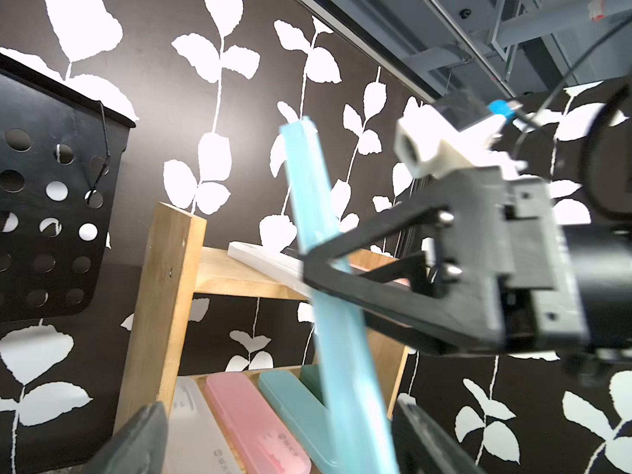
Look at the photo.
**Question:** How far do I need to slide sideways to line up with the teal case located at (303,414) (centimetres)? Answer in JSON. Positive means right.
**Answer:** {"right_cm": 3.1}

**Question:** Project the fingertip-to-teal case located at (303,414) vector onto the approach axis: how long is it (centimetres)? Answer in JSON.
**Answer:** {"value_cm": 23.0}

